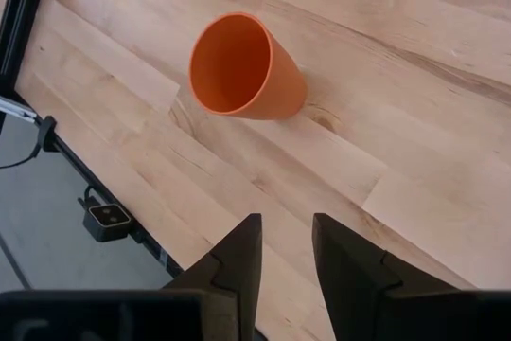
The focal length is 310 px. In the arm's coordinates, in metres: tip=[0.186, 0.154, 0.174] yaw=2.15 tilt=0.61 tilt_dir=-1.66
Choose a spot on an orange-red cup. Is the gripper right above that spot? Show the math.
Orange-red cup: at (247, 81)
Going straight down, the gripper lands at: (375, 193)
Offset right in the image ≈ -0.119 m
Offset up in the image ≈ 0.112 m
Image right, in the arm's axes = (cos(yaw), sin(yaw)) = (cos(2.15), sin(2.15)) = (-0.547, 0.837)
Image up, in the arm's axes = (-sin(yaw), cos(yaw)) = (-0.837, -0.547)
Move = offset right × image right + offset up × image up = -0.119 × (-0.547, 0.837) + 0.112 × (-0.837, -0.547) = (-0.029, -0.161) m
Goal = tip + move = (0.186, 0.154) + (-0.029, -0.161) = (0.157, -0.007) m
Length of the move = √((-0.029)² + (-0.161)²) = 0.164 m
Lined up (within 0.02 m)? 0.164 ≥ 0.02, so no
